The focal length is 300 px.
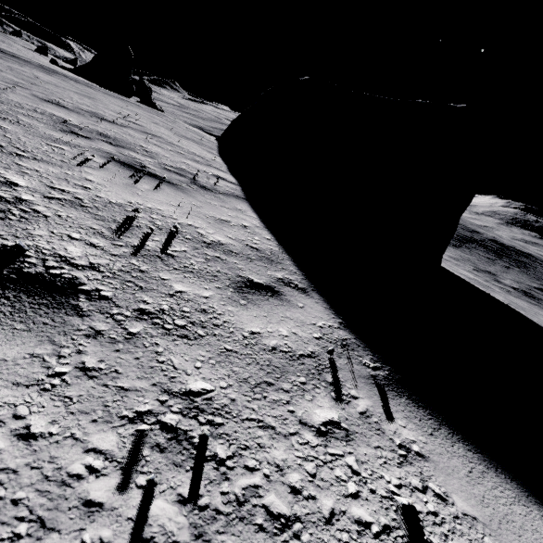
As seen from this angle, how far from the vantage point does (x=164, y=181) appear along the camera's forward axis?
3.99 metres

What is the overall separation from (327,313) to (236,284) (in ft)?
2.39

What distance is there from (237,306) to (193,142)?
9616 mm

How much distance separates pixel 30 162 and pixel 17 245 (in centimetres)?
181

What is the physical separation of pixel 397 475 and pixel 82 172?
11.4ft

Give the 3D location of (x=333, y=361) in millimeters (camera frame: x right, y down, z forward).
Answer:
(354, 523, 1699)

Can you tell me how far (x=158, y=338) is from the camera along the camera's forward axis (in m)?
1.31

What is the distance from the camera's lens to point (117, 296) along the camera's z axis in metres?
1.45

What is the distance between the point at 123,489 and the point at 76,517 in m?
0.11

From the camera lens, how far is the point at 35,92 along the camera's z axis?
670 cm

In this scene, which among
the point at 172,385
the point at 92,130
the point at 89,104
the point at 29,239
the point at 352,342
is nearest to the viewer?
the point at 172,385

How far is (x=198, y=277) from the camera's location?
1.95 meters

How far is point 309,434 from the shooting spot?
1.17 m

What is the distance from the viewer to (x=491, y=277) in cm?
3330

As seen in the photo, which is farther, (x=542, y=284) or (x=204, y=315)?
(x=542, y=284)

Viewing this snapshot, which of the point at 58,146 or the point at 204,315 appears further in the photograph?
the point at 58,146

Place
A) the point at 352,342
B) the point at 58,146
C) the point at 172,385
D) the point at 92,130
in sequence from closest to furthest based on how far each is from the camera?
the point at 172,385, the point at 352,342, the point at 58,146, the point at 92,130

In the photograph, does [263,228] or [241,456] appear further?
[263,228]

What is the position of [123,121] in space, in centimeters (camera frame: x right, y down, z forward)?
(-370, -373, 747)

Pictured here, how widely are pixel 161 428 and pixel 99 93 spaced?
51.2 ft

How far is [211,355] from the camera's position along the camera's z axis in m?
1.35

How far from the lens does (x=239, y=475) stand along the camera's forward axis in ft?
2.98

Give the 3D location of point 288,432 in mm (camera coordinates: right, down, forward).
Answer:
(66, 625, 1136)
